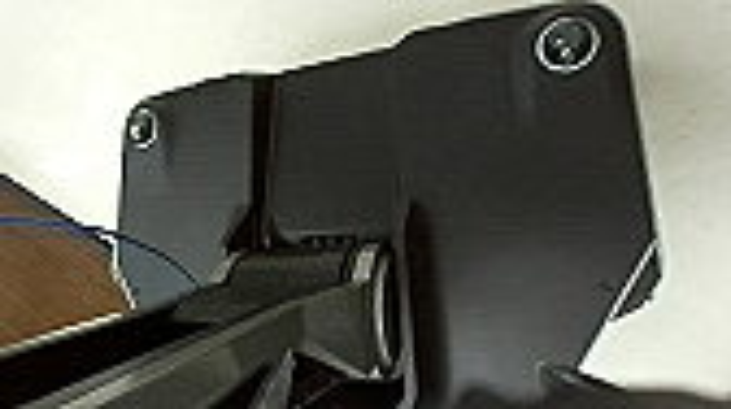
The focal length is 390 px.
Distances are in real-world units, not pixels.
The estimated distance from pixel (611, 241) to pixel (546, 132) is 12.0 cm.
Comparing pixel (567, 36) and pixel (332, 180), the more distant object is pixel (332, 180).
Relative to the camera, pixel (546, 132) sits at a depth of 39.4 cm.
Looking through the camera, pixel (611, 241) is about 36.8 cm away.
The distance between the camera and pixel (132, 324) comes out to 26.1 cm.
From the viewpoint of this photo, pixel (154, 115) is 55.2 cm away.
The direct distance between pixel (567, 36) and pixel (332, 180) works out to 29.5 cm.
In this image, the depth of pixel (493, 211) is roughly 40.0 cm.
